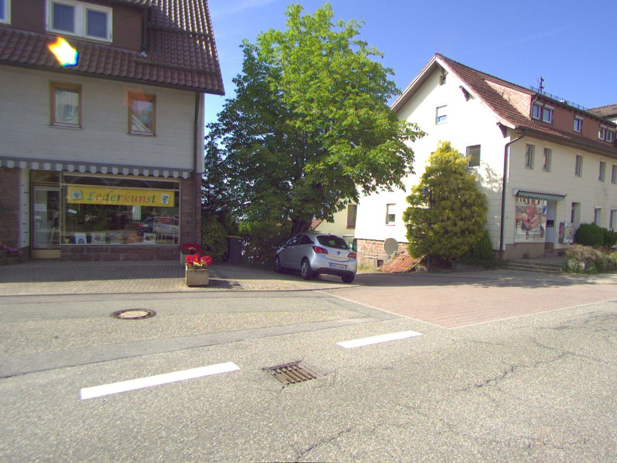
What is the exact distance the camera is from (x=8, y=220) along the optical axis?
10.7 meters

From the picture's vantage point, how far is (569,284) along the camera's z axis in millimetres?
11673

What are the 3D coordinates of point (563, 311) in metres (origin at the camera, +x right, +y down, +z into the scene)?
(4.85, 1.47, 7.36)

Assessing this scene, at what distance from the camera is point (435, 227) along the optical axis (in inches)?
743

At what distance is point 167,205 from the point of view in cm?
1230

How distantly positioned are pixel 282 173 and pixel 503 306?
8.45 m

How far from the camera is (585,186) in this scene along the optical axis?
22469 mm

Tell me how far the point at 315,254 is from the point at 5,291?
7361mm

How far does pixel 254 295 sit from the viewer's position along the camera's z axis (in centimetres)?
772

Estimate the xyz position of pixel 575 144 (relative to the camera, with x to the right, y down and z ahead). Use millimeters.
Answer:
(14584, -4567, 21195)

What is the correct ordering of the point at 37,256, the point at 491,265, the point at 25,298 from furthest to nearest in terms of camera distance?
the point at 491,265 → the point at 37,256 → the point at 25,298

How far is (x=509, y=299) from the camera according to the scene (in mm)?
8548

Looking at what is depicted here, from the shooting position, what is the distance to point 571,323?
648 cm

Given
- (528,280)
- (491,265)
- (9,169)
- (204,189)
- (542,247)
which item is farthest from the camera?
(542,247)

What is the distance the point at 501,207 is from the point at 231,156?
12.6 m

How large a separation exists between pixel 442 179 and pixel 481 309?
42.8ft

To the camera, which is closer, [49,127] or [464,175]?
[49,127]

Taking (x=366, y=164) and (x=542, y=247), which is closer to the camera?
(x=366, y=164)

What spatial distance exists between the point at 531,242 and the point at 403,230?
6.24 m

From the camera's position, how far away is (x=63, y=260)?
11.1 m

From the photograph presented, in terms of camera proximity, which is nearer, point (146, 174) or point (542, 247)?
point (146, 174)

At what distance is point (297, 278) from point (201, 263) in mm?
2808

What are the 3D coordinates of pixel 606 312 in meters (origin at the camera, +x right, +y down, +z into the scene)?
(5.73, 1.51, 7.49)
